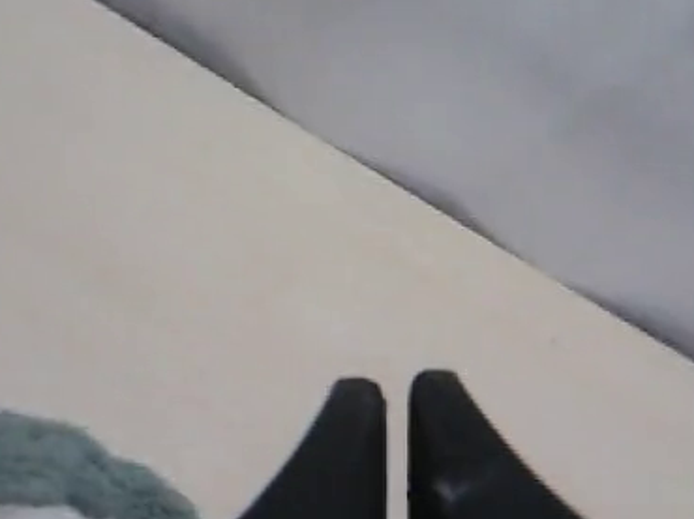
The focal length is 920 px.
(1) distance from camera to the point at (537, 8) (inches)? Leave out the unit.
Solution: 16.3
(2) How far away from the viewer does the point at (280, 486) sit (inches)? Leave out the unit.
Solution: 3.5
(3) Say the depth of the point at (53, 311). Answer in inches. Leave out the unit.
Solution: 15.8
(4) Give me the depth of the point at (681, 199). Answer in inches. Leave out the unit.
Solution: 18.6
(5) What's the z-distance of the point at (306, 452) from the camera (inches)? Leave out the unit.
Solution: 3.7
